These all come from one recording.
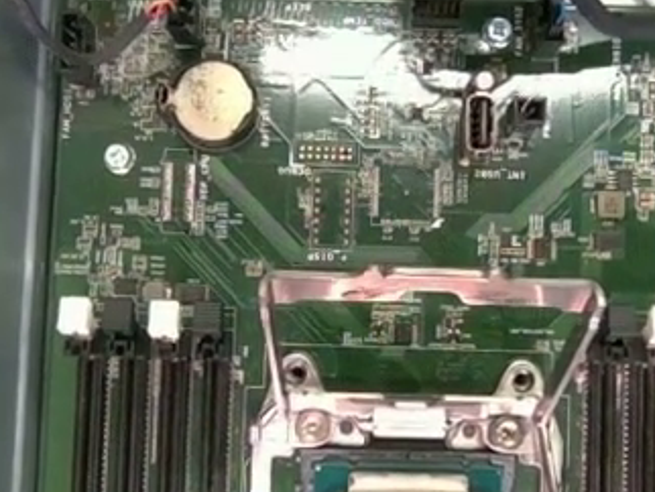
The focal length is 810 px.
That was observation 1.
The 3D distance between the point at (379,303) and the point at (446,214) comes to 3 cm.
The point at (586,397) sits 19 cm from the camera.
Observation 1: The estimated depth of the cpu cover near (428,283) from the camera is 20 cm.
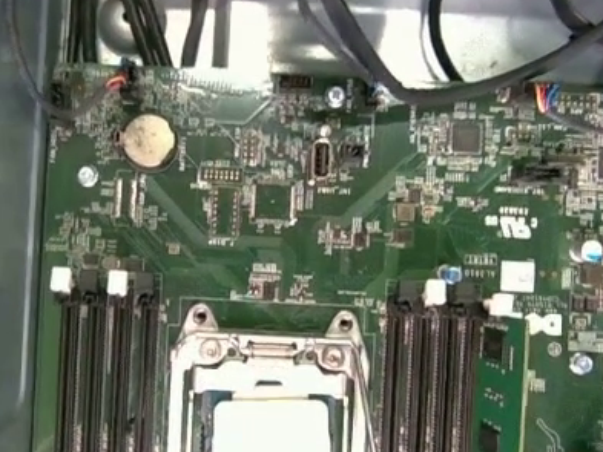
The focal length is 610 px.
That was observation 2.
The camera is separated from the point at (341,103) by 24 cm.
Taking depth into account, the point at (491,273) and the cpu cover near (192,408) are 13 cm apart.
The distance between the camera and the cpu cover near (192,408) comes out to 22 cm.
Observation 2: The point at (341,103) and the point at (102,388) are 14 cm apart.
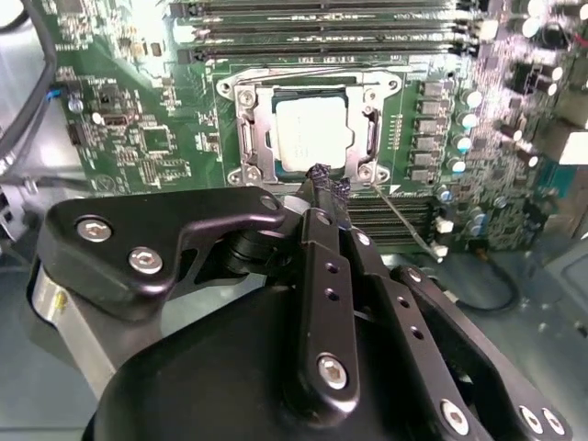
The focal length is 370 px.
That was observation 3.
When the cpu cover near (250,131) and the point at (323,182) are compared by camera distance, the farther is the cpu cover near (250,131).
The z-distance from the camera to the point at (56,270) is 7 cm.
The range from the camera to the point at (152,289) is 7 cm.
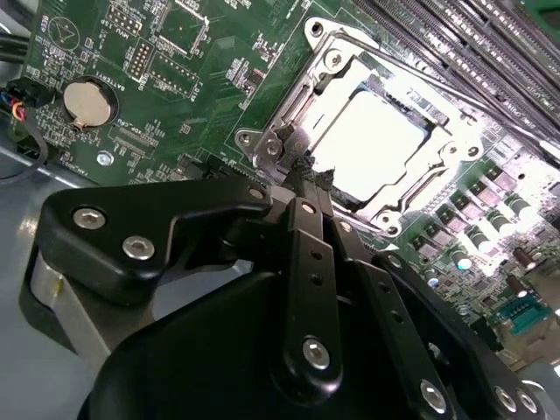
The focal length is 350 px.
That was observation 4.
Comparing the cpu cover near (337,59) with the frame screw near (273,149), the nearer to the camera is the cpu cover.
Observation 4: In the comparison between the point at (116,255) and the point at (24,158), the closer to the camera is the point at (116,255).
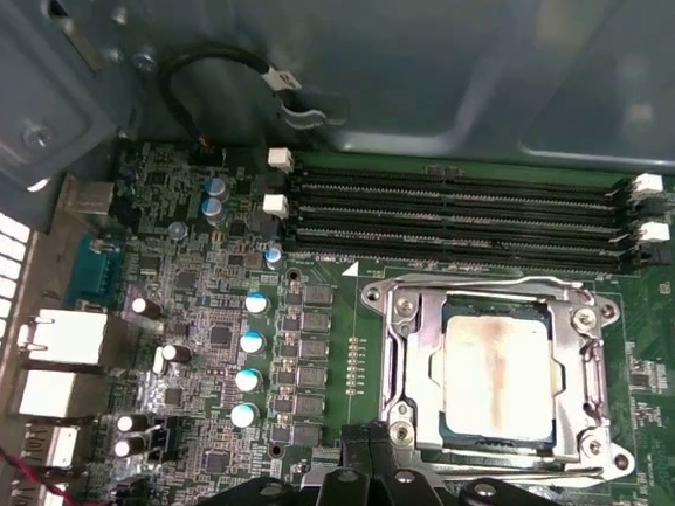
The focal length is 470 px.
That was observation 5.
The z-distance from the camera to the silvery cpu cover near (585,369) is 17 cm.
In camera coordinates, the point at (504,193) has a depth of 19 cm.
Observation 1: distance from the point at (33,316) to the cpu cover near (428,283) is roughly 10 cm
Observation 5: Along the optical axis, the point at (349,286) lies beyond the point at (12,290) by 4 cm.
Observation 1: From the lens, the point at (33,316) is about 20 cm away.
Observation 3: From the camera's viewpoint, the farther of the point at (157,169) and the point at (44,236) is the point at (157,169).
